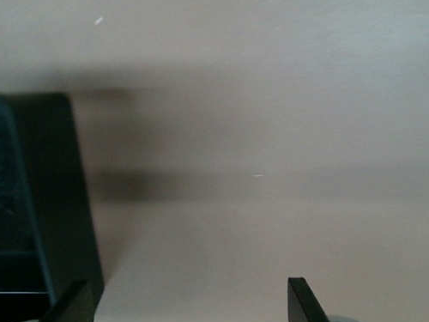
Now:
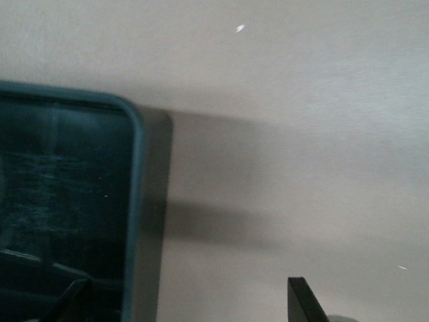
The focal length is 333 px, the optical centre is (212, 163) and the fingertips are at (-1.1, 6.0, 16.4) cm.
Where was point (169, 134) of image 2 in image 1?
[66, 112]
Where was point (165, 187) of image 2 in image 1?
[76, 160]
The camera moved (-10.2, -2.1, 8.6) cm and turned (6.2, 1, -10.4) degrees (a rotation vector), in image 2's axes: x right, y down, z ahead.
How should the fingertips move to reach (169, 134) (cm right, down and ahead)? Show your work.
Match in image 1: (66, 112)
Lens distortion: small
Without the rotation = (66, 112) rotated by (-6.2, -1, 10.4) degrees = (70, 122)
Parallax in x = 70 - 169 = -99 px
Pixels from centre = 70 - 212 = -142 px
Depth = (focal length × move right - pixels from centre × move ahead) / parallax = (333 × (-10.2) - (-142) × 8.6) / (-99) = (-3396.6 - (-1221.2)) / (-99) = -2175.4 / (-99) = 22.0 cm
Right of the camera = (x - centre x) × depth / focal length = (169 - 212) × 22.0 / 333 = -2.8 cm
Down from the camera = (y - centre y) × depth / focal length = (134 - 163) × 22.0 / 333 = -1.9 cm
From the fingertips = (right, down, depth) - fingertips = (-2.8, -1.9, 22.0) - (-1.1, 6.0, 16.4) = (-1.7, -7.9, 5.6) cm
Between the fingers? no
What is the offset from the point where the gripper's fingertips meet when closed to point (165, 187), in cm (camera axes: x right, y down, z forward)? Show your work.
Match in image 1: (76, 160)
Lens distortion: small
Without the rotation = (76, 160) rotated by (-6.2, -1, 10.4) degrees = (69, 171)
Parallax in x = 69 - 165 = -96 px
Pixels from centre = 69 - 212 = -143 px
Depth = (focal length × move right - pixels from centre × move ahead) / parallax = (333 × (-10.2) - (-143) × 8.6) / (-96) = (-3396.6 - (-1229.8)) / (-96) = -2166.8 / (-96) = 22.6 cm
Right of the camera = (x - centre x) × depth / focal length = (165 - 212) × 22.6 / 333 = -3.2 cm
Down from the camera = (y - centre y) × depth / focal length = (187 - 163) × 22.6 / 333 = 1.6 cm
From the fingertips = (right, down, depth) - fingertips = (-3.2, 1.6, 22.6) - (-1.1, 6.0, 16.4) = (-2.1, -4.4, 6.2) cm
Between the fingers? no
